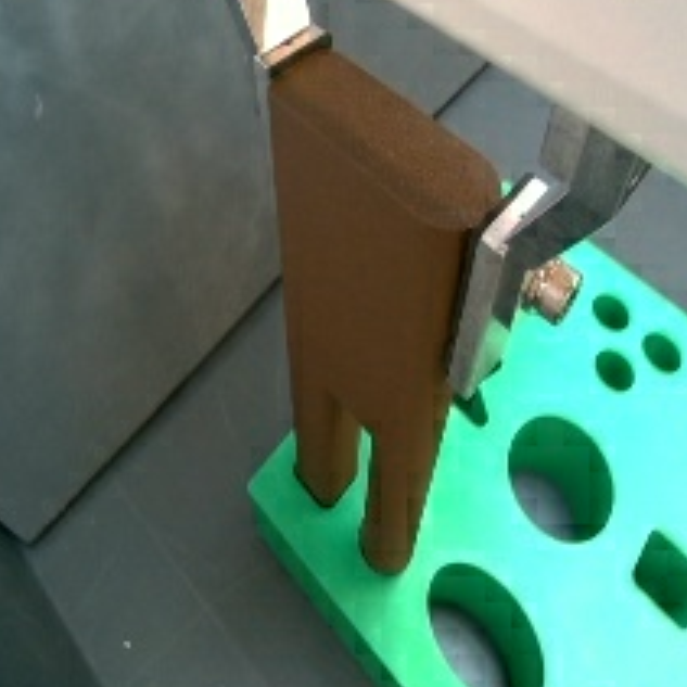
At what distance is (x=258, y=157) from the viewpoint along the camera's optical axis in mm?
358

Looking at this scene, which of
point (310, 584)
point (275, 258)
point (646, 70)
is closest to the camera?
point (646, 70)

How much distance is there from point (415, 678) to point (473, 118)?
1.219 feet

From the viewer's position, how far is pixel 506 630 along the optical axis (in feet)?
0.803

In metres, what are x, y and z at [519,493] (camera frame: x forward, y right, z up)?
(0.297, 0.104, -0.066)

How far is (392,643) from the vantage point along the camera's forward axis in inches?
8.53

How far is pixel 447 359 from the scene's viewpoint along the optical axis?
0.444ft

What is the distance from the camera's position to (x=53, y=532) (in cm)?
28.7

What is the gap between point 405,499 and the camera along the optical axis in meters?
0.184

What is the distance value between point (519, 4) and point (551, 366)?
236 mm

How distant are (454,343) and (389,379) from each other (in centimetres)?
2.5

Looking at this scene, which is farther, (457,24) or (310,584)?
(310,584)

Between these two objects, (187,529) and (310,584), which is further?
(187,529)

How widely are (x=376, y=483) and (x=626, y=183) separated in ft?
0.399

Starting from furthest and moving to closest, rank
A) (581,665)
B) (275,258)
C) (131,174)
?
(275,258) → (131,174) → (581,665)

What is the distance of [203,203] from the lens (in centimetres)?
33.5

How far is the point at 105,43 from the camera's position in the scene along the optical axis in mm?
296

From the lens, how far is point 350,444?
0.737ft

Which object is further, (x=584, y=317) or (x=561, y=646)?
(x=584, y=317)

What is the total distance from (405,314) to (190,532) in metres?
0.208

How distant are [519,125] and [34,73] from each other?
0.373 meters

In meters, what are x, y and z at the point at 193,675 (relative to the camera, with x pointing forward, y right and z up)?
(0.254, -0.076, -0.127)

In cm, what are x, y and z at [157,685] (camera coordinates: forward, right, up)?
(25.1, -9.4, -13.0)
